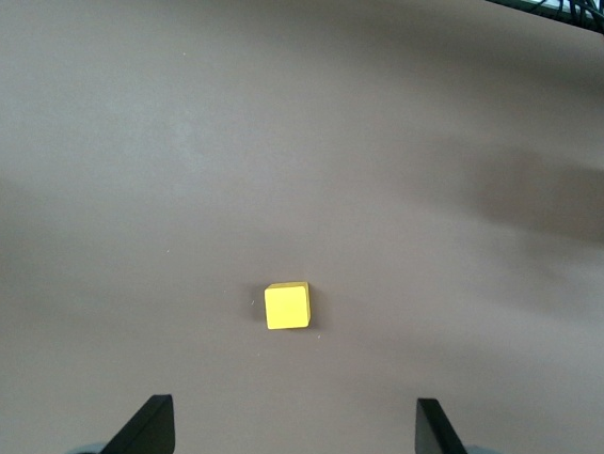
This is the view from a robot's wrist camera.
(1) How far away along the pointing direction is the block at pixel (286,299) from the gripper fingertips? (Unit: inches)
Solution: 13 inches
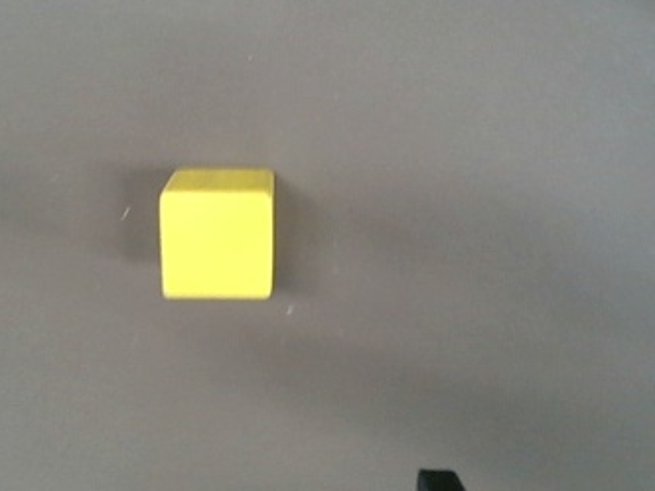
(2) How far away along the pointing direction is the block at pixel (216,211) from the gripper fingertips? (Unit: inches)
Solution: 7 inches
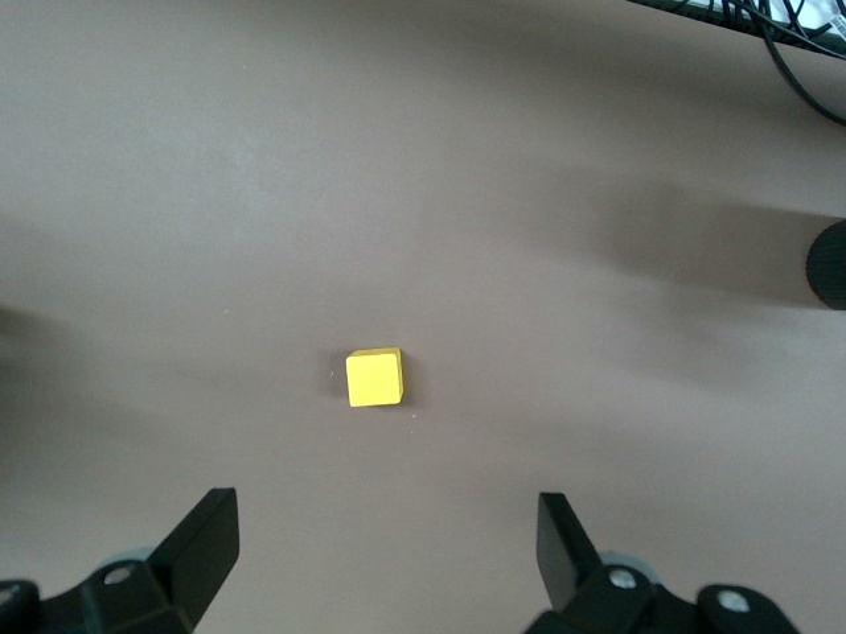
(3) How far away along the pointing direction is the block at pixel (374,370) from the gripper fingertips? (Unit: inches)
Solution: 13 inches
